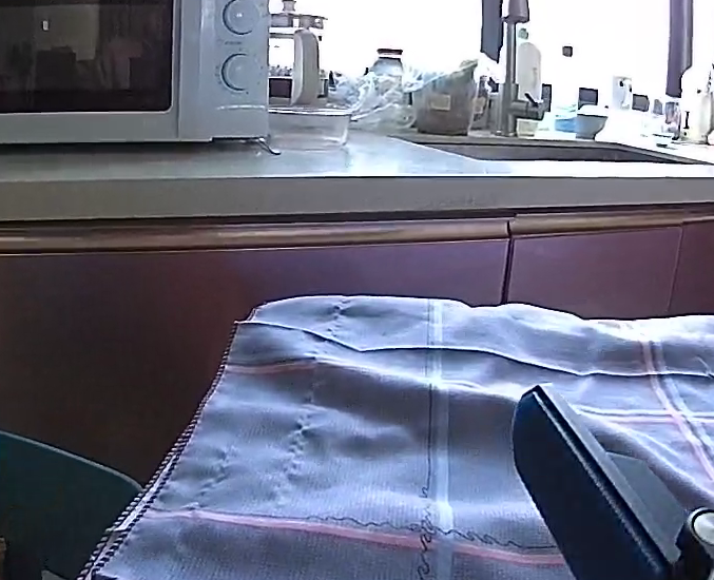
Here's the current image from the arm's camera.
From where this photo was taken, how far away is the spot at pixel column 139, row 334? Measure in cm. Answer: 65.2cm
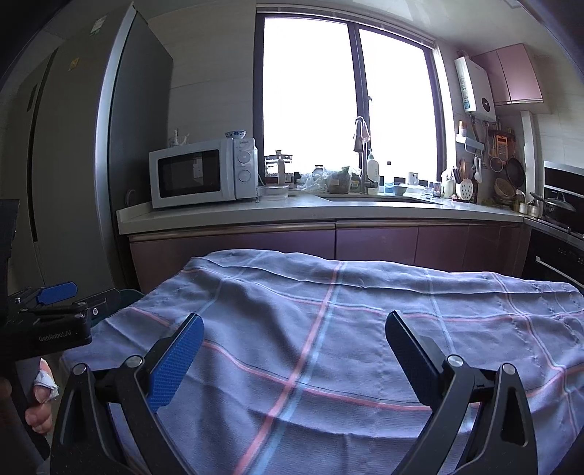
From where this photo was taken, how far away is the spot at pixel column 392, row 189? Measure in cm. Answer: 122.3cm
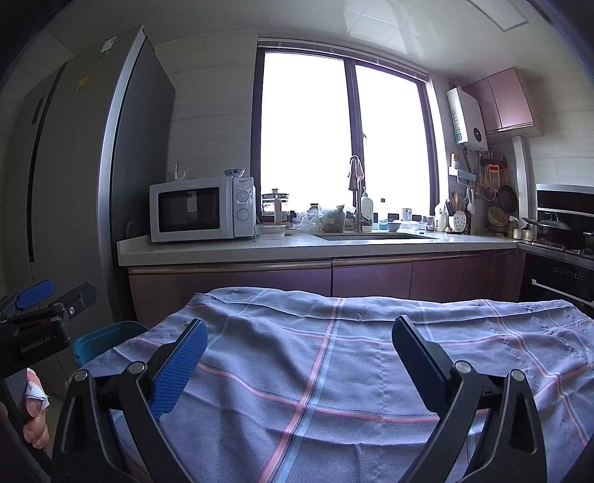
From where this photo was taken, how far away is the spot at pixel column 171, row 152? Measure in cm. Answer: 107.2cm
